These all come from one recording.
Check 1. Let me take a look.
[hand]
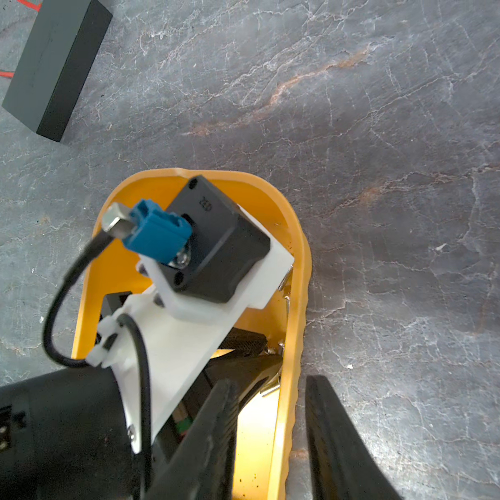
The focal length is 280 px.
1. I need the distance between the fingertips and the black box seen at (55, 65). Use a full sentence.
Measured at the fingertips, my distance to the black box seen at (55, 65) is 42.8 cm.
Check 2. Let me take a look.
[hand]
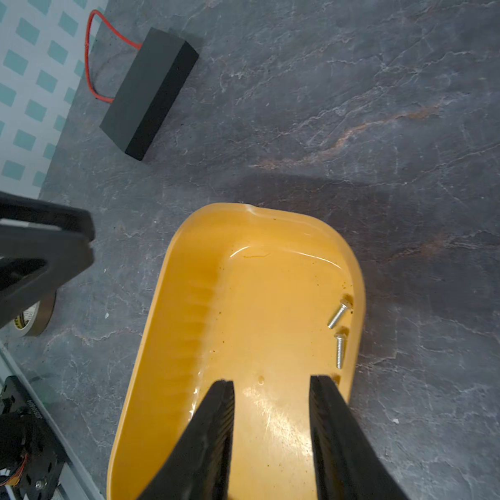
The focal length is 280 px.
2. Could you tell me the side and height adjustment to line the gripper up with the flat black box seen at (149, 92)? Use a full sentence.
Pointing the fingers straight at the flat black box seen at (149, 92) calls for a shift of 17.0 cm to the left and 8.8 cm up.
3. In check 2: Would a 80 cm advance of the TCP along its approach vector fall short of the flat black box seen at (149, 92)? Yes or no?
No
